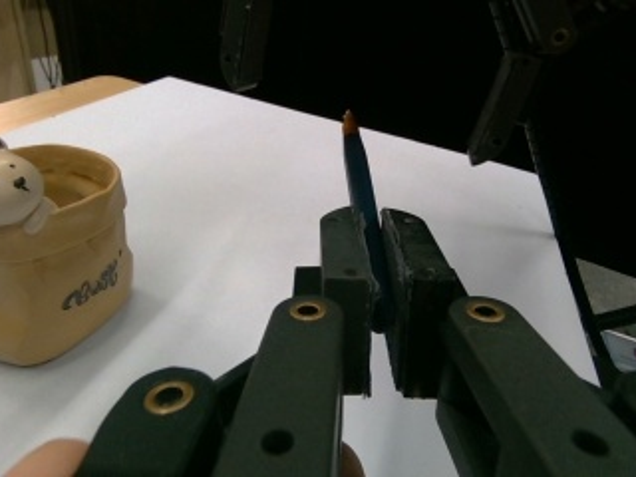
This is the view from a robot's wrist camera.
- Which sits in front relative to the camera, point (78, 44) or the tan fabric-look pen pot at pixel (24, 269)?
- the tan fabric-look pen pot at pixel (24, 269)
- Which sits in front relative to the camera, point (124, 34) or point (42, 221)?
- point (42, 221)
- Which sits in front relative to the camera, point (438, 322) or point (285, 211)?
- point (438, 322)
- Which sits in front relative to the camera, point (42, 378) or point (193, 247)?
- point (42, 378)
